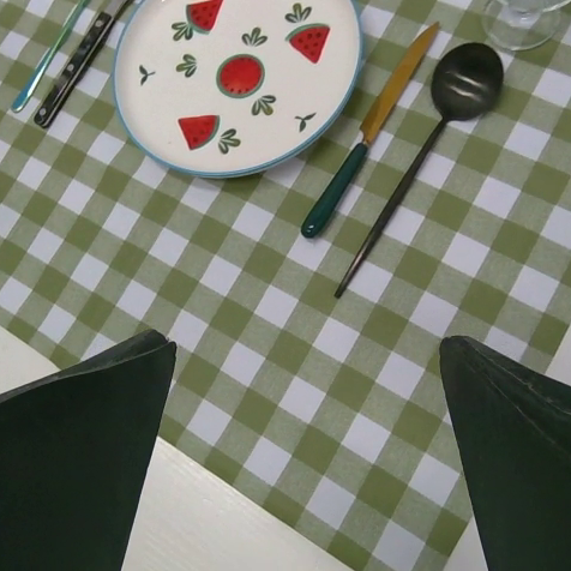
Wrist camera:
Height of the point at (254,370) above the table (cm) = 0.0
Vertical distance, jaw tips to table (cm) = 18.2
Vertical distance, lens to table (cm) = 33.0
